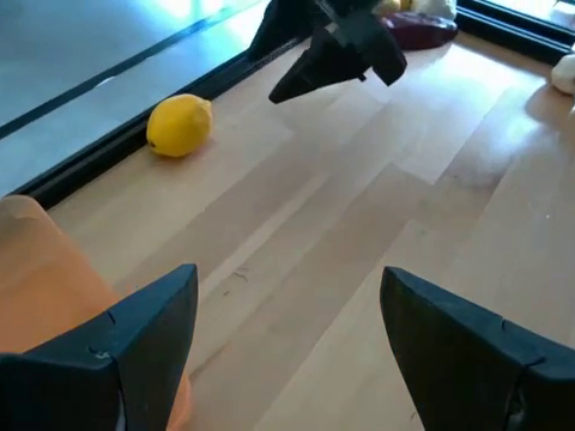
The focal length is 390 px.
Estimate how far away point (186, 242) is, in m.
0.318
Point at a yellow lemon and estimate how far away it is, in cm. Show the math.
Pixel: (180, 117)
Edge pixels: (147, 125), (211, 125)
Span in the image = 211 - 147 = 64 px
Actual span ≈ 5.8 cm
Depth = focal length · actual span / span in the image = 390 · 5.8 / 64 = 35.3 cm
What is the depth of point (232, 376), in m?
0.258
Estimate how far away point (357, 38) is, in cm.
26.7
